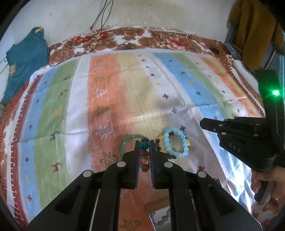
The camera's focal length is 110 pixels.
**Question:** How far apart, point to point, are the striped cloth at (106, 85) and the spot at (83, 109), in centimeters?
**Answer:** 11.1 centimeters

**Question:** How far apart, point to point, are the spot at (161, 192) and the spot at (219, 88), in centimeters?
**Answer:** 49.0 centimeters

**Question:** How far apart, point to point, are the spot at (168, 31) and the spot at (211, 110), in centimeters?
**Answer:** 74.4 centimeters

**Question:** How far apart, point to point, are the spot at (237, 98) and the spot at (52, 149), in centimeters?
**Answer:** 75.7 centimeters

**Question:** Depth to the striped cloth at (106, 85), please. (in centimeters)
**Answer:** 32.8 centimeters

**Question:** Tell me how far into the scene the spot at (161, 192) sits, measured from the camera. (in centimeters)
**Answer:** 18.4 centimeters

